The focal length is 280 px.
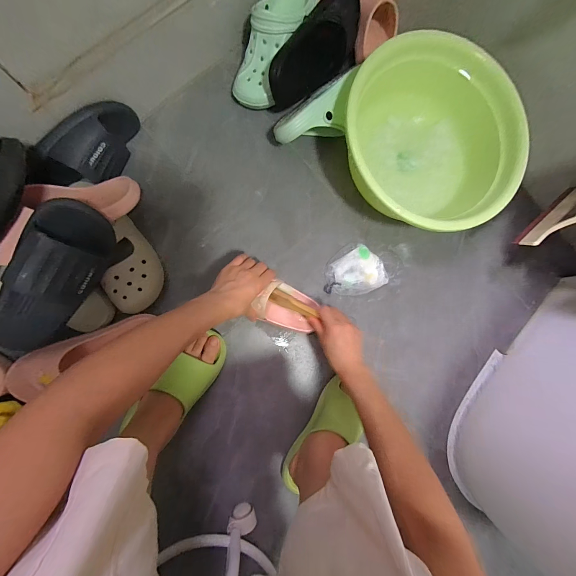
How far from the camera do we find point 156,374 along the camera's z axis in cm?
30.6

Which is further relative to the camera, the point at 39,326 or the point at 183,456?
the point at 183,456

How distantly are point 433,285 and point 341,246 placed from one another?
0.812 ft

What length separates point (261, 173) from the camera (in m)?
0.592

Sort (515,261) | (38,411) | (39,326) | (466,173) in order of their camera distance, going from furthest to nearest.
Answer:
(515,261)
(466,173)
(39,326)
(38,411)

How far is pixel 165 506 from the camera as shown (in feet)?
1.801

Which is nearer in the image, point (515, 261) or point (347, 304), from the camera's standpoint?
point (347, 304)

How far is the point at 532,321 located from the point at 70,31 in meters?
1.016

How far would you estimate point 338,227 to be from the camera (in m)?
0.608

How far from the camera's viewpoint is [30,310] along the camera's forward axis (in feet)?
1.466

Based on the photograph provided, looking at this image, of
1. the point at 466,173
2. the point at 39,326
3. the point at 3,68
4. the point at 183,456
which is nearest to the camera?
the point at 3,68

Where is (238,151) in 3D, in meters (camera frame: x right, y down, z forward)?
(-0.105, -0.290, 0.588)

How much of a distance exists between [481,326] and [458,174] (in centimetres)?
36.5

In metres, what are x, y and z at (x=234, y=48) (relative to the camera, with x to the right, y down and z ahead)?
(-0.108, -0.485, 0.561)

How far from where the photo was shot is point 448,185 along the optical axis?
2.124 feet

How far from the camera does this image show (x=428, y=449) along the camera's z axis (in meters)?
0.622

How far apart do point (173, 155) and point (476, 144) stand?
0.649 metres

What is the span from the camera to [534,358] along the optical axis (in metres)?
0.604

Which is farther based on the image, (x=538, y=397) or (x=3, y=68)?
(x=538, y=397)

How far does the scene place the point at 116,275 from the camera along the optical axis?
0.479 m

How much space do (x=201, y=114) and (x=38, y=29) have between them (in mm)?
276

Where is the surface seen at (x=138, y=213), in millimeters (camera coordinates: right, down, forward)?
(-297, -148, 549)

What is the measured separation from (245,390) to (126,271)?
0.319 metres
